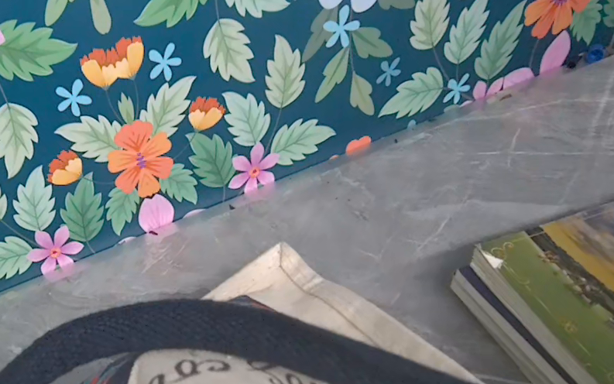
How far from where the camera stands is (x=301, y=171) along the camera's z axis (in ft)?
2.058

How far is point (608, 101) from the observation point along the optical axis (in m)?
0.656

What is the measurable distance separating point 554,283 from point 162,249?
335mm

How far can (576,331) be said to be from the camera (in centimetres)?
37.0

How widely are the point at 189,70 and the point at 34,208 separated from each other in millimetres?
205

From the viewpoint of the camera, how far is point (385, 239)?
0.526 m

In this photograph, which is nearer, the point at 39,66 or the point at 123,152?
the point at 39,66

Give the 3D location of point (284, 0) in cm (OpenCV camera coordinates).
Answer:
(-2.8, -16.3, 52.2)

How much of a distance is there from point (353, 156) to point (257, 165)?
0.360 ft

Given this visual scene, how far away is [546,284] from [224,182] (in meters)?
0.316

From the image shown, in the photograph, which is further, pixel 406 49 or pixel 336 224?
pixel 406 49

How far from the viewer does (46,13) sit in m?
0.420

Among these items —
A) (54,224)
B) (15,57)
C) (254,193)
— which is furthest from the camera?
(254,193)

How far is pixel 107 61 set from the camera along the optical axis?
0.465m

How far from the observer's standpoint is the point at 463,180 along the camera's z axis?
584mm

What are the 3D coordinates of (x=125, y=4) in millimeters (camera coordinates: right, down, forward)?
(-158, -154, 451)

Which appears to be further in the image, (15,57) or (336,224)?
(336,224)

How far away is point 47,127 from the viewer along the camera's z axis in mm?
462

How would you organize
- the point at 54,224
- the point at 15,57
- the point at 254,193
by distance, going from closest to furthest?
the point at 15,57
the point at 54,224
the point at 254,193

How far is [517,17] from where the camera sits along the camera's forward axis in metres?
0.662

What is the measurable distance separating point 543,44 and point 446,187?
0.223 meters

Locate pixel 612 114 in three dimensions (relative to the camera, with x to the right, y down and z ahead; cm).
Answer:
(28.1, -6.4, 64.0)

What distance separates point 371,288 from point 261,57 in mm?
232
